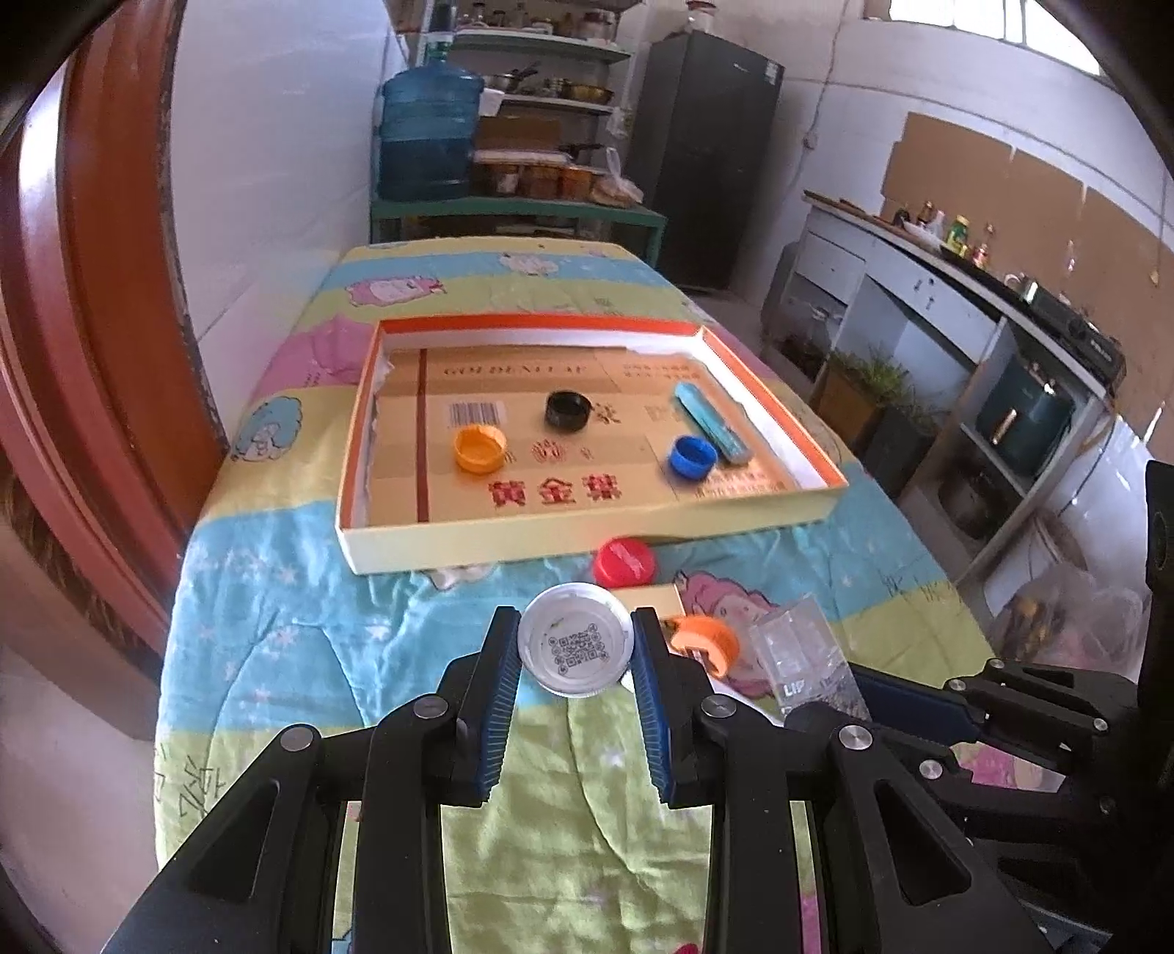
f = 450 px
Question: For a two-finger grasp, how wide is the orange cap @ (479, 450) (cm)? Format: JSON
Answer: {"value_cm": 3}

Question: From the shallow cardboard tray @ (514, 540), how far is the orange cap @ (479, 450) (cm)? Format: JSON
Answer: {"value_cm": 8}

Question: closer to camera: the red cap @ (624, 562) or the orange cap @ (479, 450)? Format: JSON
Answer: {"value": "red cap"}

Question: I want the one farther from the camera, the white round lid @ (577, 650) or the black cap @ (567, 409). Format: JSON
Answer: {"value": "black cap"}

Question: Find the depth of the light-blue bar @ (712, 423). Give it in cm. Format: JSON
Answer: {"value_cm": 32}

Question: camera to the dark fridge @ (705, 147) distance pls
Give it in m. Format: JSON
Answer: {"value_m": 1.65}

